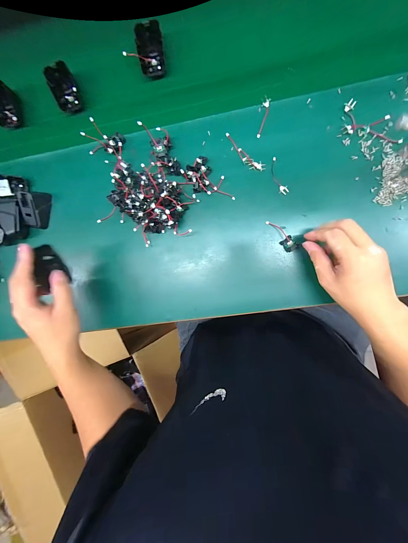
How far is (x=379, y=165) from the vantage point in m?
0.363

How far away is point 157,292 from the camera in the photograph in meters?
0.438

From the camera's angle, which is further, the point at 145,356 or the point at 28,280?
the point at 145,356

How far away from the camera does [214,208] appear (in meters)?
0.400

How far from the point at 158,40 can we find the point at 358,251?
0.450m

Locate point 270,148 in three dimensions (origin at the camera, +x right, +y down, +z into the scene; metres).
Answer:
(0.113, -0.207, 0.383)

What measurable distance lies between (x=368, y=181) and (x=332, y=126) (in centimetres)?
10.7

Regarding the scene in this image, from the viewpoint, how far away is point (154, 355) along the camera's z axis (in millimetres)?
608

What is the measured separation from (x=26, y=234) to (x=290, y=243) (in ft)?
1.591

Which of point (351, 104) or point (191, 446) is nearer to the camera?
point (191, 446)

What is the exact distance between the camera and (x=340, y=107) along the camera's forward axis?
0.364 meters

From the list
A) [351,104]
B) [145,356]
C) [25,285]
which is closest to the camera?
[25,285]

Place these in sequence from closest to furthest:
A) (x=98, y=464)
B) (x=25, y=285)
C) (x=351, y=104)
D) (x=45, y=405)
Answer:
(x=98, y=464) → (x=25, y=285) → (x=351, y=104) → (x=45, y=405)

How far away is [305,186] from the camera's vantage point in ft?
1.255

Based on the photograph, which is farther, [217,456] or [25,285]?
[25,285]

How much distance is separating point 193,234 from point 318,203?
0.722 ft

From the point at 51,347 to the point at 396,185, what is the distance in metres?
0.571

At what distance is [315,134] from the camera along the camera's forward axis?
1.228ft

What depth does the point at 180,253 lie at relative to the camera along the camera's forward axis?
0.424 metres

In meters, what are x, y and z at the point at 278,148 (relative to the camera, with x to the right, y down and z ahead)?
(0.125, -0.207, 0.382)

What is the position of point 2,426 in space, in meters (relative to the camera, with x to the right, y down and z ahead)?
(-0.554, 0.426, 0.626)

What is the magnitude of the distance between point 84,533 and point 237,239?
0.384 m

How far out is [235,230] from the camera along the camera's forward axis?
0.401 m
